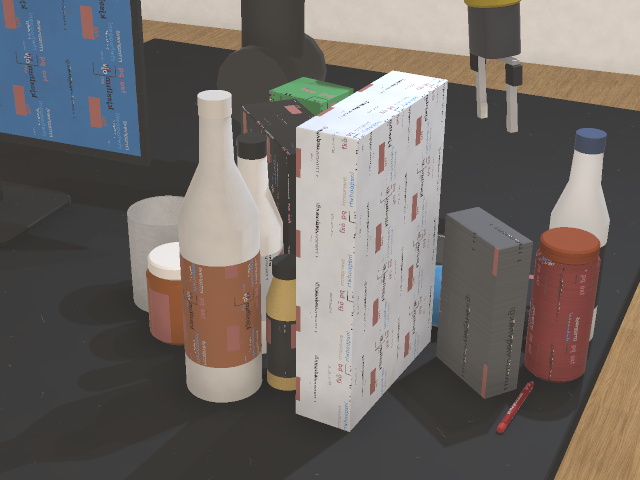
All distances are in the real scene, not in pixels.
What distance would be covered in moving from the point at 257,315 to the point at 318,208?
0.159m

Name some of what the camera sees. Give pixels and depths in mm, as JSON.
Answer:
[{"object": "box", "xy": [366, 242], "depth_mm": 920}, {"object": "pen", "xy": [515, 407], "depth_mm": 1014}]

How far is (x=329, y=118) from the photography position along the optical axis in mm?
902

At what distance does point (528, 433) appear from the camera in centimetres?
98.8

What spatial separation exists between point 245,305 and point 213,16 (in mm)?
3962

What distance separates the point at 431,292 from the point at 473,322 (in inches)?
3.31

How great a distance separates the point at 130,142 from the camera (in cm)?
126.6

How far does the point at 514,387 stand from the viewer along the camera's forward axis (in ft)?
3.445

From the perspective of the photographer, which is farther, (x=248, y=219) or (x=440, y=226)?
(x=440, y=226)

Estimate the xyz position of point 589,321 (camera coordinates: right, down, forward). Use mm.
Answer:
(266, 80, 1038)

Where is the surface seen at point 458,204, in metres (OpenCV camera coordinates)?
(0.192, -0.049, 1.455)

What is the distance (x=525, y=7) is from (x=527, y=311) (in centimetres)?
336.3

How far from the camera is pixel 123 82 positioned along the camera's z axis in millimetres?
1234

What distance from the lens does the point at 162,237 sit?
44.70 inches

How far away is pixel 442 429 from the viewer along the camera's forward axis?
3.256ft

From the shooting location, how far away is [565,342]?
1.036m

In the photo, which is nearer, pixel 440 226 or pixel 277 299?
pixel 277 299

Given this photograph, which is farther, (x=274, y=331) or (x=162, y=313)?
(x=162, y=313)
